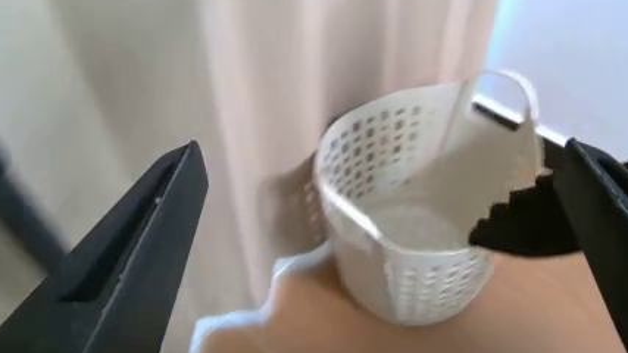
How far is the surface at (253, 321) from where the picture was taken (m)? Leave out the unit.
=> 1.016
Please report the distance between the lens and the surface at (41, 233). Answer in m. Leave out the unit.
=> 0.324
please estimate depth for the surface at (390, 193)
Answer in m. Leave out the unit.
=> 1.142
How far away from the viewer does the surface at (347, 22) sit (m)? Leave out the unit.
=> 0.783
From where the camera is, is the surface at (428, 88) the more distant one compared to the surface at (277, 53)? Return a boolean.
=> true
